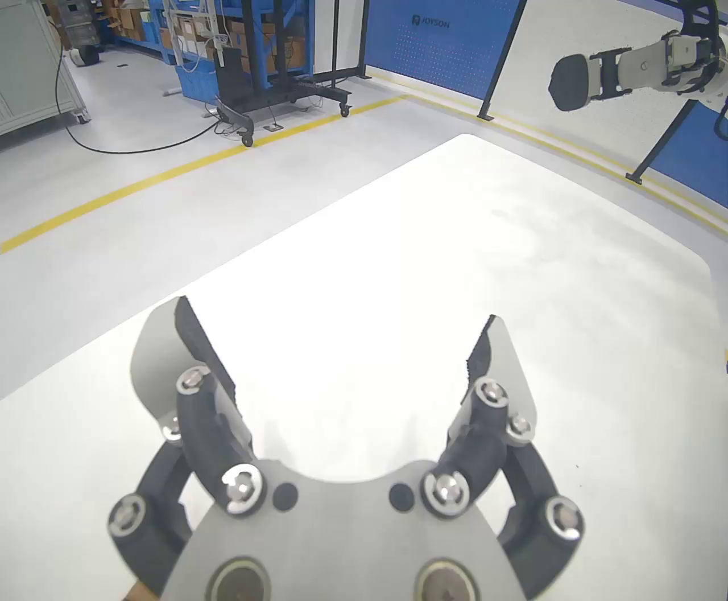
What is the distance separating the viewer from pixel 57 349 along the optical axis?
0.862 m

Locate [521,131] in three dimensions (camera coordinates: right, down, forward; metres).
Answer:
(1.645, -1.646, 2.470)

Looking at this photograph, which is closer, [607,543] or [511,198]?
[607,543]

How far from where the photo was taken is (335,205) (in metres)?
0.421

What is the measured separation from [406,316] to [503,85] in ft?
10.458

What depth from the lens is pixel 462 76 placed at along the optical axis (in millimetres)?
2512

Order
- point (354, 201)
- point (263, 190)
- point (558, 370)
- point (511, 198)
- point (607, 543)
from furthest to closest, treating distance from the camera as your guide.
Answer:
point (263, 190), point (511, 198), point (354, 201), point (558, 370), point (607, 543)

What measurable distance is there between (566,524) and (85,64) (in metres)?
5.081

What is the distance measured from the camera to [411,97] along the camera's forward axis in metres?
2.774

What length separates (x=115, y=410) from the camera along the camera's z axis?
0.216 meters

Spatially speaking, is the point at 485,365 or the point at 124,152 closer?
the point at 485,365

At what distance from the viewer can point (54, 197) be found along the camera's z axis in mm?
1354

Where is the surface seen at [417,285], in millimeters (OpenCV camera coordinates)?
(87, -24, 341)

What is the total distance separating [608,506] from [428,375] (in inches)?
7.41

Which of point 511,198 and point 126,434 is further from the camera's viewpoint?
point 511,198

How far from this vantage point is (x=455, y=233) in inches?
16.36

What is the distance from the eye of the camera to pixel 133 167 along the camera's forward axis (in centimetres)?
156.2

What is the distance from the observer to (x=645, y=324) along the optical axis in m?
0.353

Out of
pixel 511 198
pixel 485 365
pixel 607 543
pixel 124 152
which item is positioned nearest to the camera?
pixel 485 365

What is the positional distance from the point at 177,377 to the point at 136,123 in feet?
9.146

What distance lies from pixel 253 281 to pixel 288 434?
174 millimetres

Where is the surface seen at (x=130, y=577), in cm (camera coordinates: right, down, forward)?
(-14.0, 17.5, 15.3)

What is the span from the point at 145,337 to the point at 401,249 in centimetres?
33.4
